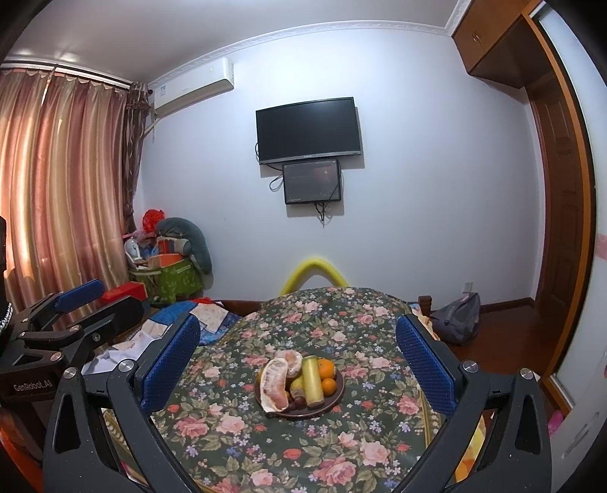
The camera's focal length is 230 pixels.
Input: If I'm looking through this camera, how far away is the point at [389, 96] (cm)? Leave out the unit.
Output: 135.9
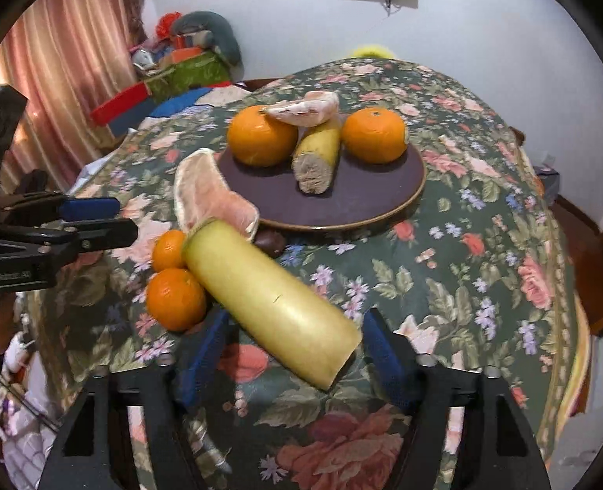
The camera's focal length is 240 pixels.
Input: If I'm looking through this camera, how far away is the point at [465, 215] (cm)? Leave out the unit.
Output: 17.4
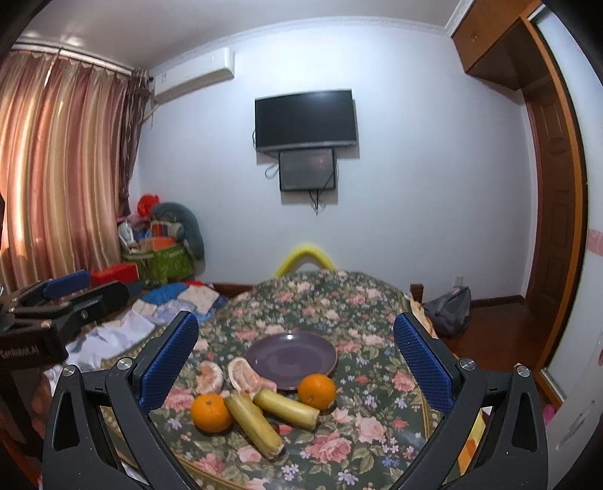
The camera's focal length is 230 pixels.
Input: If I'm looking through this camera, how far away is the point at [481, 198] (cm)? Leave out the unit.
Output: 137.5
